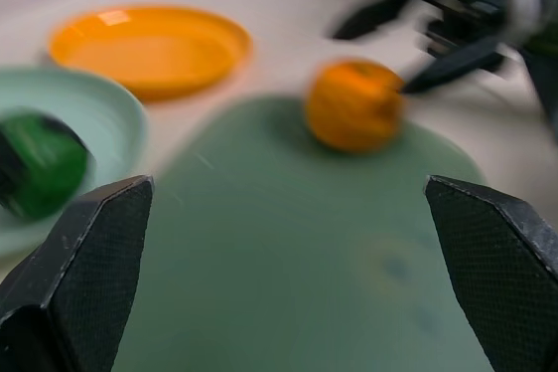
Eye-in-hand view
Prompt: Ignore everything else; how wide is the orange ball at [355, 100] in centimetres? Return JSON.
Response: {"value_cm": 6.5}

